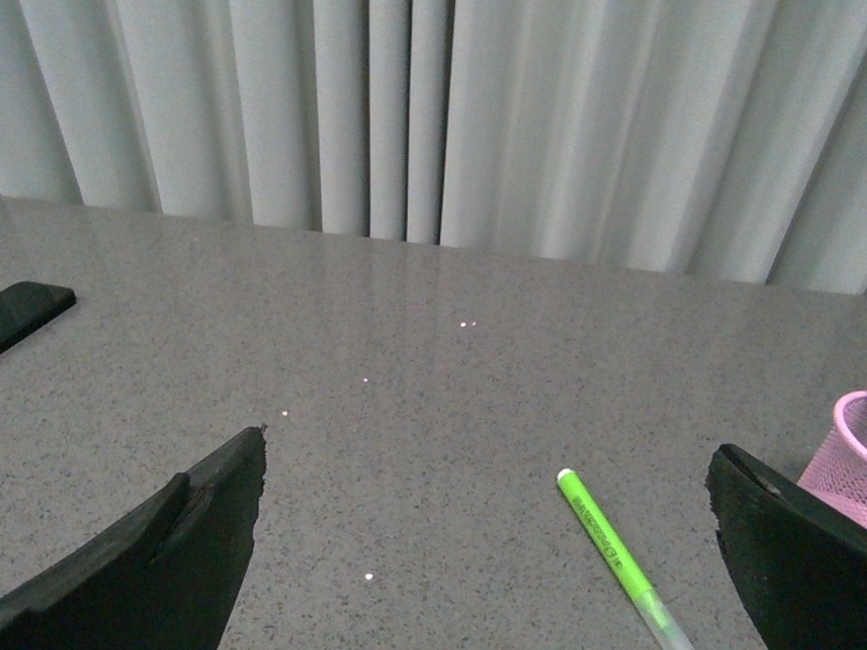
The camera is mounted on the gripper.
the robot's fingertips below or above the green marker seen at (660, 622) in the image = above
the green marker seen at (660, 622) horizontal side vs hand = right
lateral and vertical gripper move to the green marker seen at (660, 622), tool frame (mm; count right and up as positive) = 117, -217
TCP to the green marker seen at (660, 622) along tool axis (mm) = 99
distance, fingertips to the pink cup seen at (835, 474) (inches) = 13.0
